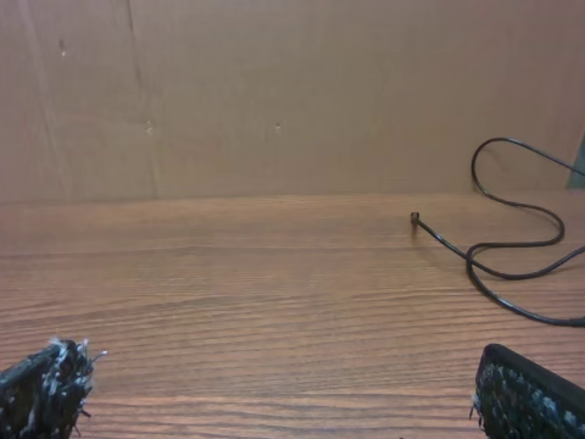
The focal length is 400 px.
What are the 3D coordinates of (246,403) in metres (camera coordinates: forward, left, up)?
(0.292, 0.034, -0.136)

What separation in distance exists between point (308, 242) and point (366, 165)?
19.1 cm

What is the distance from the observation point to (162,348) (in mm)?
342

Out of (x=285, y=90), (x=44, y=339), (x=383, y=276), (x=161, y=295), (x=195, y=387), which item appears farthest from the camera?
(x=285, y=90)

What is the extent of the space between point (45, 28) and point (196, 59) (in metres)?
0.204

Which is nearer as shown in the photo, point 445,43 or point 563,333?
point 563,333

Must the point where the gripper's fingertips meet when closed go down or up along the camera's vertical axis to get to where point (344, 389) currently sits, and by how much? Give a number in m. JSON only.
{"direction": "down", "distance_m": 0.095}

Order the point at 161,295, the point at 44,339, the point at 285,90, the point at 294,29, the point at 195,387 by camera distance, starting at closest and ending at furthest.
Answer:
the point at 195,387
the point at 44,339
the point at 161,295
the point at 294,29
the point at 285,90

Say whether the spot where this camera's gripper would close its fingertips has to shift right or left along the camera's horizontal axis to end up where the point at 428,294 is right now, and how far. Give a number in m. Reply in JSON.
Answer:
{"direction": "right", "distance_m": 0.140}

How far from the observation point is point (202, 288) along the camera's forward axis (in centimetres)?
41.9

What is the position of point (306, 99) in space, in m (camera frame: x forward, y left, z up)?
(0.575, -0.020, 0.175)

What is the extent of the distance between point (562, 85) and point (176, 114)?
22.38 inches

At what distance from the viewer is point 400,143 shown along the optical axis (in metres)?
0.609

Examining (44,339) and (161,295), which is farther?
(161,295)

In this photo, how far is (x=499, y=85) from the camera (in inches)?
22.67

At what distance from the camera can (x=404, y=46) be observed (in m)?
0.547

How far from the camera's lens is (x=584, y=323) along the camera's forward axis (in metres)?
0.359

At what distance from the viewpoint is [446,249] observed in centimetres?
48.3

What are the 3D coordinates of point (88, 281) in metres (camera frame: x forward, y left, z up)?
(0.431, 0.225, -0.068)

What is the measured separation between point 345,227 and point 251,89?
23.8cm

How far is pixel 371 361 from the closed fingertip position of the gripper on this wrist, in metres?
0.255

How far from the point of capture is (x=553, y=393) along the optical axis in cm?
7.0

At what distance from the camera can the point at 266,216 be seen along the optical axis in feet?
1.861

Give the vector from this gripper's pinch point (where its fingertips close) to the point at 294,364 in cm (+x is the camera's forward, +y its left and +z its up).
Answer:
(23.0, -0.3, -8.4)

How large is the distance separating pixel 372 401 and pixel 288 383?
0.064 meters

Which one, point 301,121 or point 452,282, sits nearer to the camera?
point 452,282

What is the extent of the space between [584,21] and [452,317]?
470 mm
